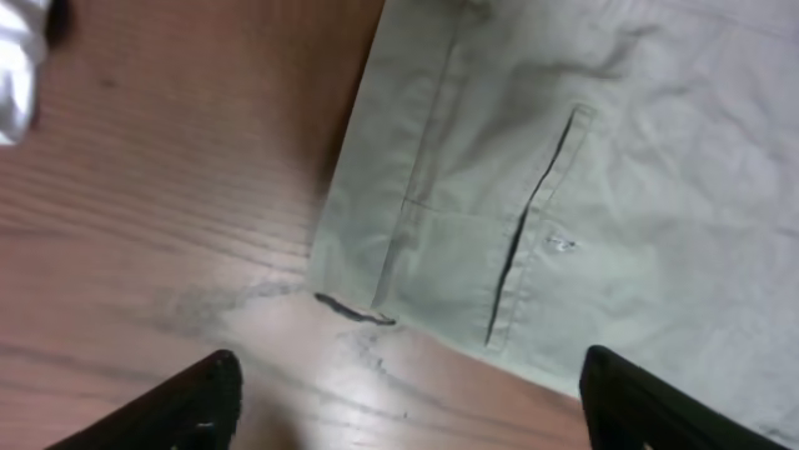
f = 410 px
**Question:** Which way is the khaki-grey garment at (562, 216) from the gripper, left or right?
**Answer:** The answer is right.

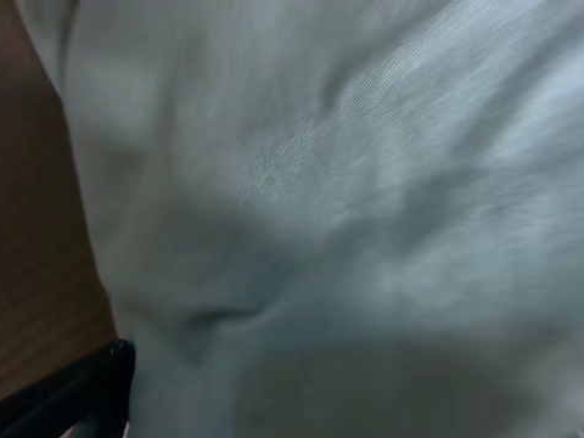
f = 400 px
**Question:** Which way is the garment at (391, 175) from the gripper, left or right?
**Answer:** The answer is right.

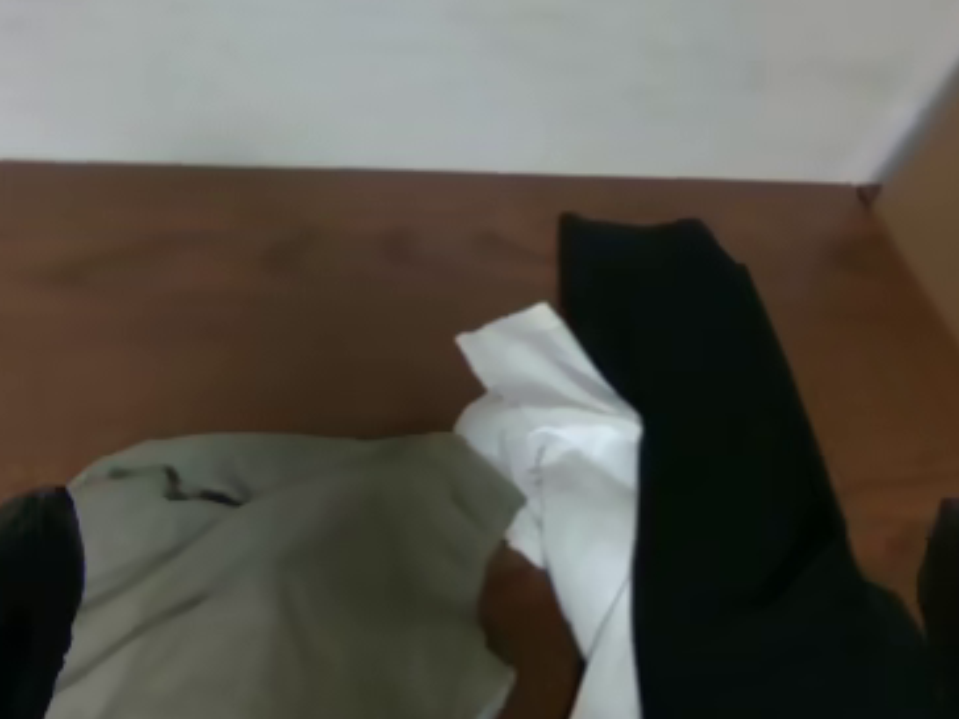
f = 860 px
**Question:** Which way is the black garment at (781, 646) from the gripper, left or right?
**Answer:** The answer is right.

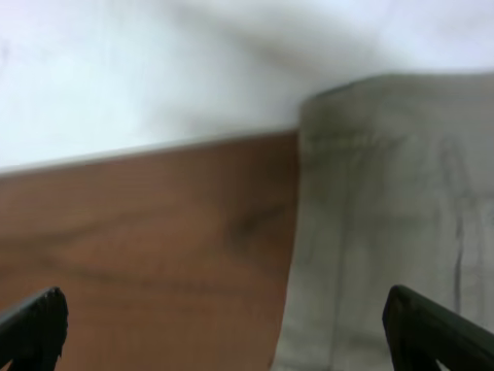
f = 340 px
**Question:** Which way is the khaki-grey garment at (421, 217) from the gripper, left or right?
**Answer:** The answer is right.

